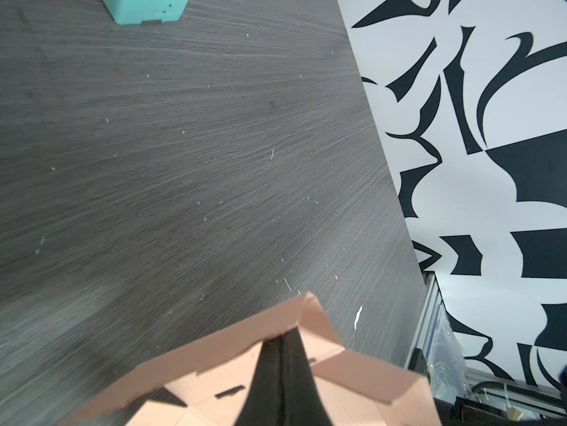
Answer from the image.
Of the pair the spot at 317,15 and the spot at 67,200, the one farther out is the spot at 317,15.
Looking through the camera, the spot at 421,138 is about 0.517 m away.
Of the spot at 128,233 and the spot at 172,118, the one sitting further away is the spot at 172,118.
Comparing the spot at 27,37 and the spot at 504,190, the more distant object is the spot at 504,190.
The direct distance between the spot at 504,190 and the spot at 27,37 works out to 0.670 m.
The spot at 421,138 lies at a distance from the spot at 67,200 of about 0.590 m.
